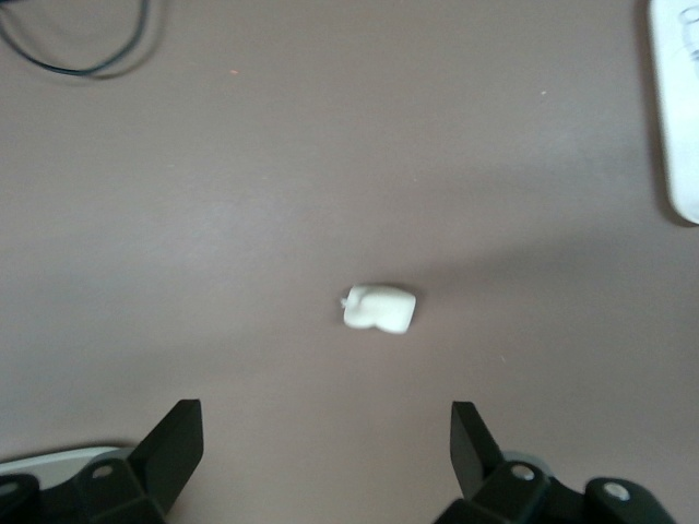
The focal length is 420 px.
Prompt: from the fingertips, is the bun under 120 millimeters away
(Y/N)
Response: N.

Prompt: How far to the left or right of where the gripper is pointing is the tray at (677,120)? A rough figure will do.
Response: 291 millimeters right.

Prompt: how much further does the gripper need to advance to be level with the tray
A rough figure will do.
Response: 216 millimeters.

